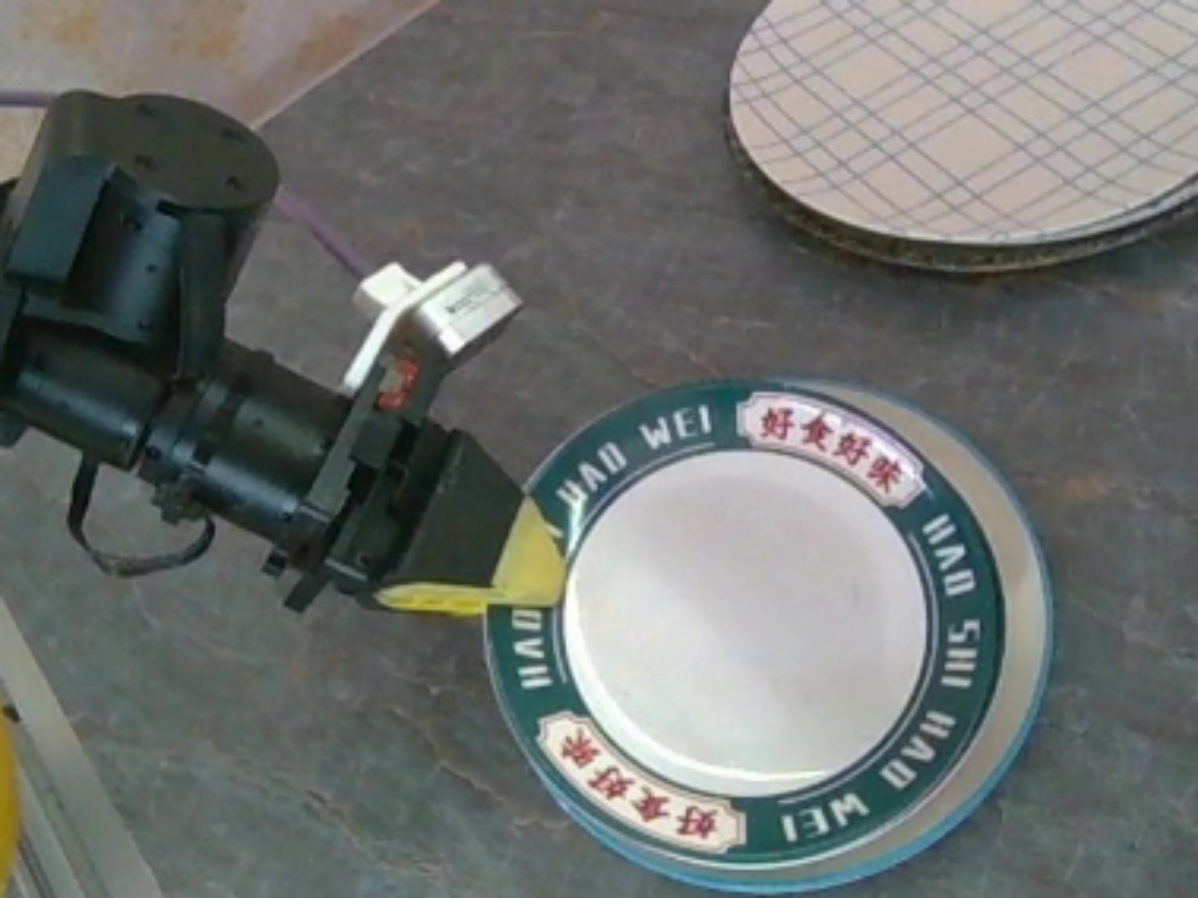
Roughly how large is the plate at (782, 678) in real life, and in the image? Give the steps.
Physical size: about 20.1 cm
Opposite edges: (488, 635), (1047, 635)
Size in pixels = 1047 - 488 = 559 px
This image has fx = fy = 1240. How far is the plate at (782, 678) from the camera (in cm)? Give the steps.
Depth = focal length * physical size / size in pixels = 1240 * 20.1 / 559 = 44.6 cm
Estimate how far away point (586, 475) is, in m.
0.499
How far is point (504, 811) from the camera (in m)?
0.453
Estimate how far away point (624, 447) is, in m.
0.503
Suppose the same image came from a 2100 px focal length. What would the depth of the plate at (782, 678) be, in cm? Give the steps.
Depth = focal length * physical size / size in pixels = 2100 * 20.1 / 559 = 75.5 cm
